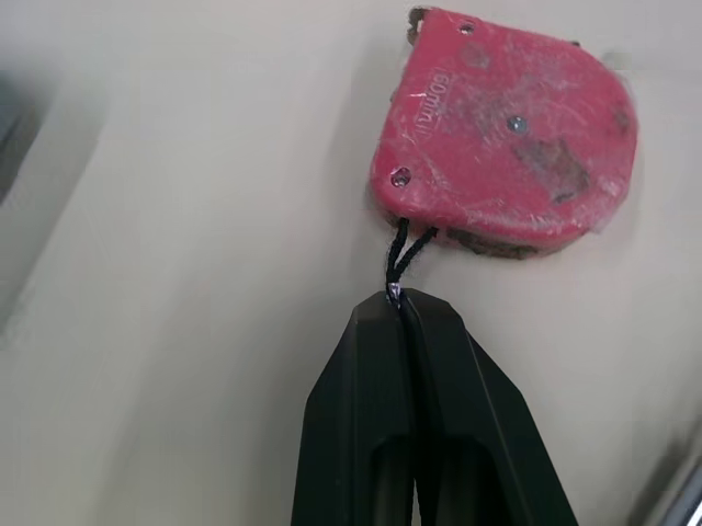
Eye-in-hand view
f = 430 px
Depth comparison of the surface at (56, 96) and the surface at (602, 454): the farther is the surface at (56, 96).
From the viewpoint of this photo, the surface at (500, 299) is 10.4 centimeters away.
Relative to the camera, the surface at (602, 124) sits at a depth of 10.2 centimeters.
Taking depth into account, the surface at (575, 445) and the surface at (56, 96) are 16.5 centimeters apart.
